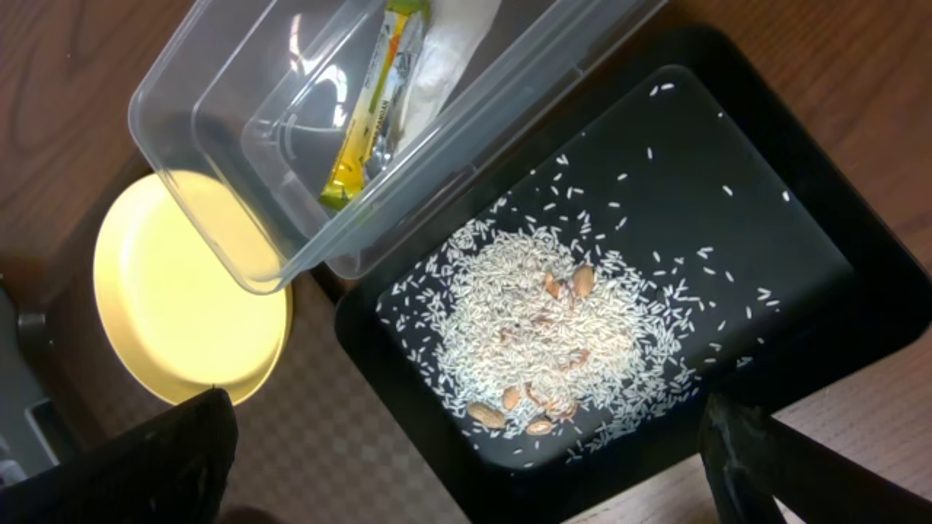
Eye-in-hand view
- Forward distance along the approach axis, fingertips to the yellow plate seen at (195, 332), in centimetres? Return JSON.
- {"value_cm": 24.9}
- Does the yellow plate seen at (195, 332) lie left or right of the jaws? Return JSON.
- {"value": "left"}
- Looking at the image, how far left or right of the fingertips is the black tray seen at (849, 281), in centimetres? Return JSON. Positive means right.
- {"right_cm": 20.5}
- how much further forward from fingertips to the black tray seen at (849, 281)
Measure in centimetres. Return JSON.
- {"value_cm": 15.1}
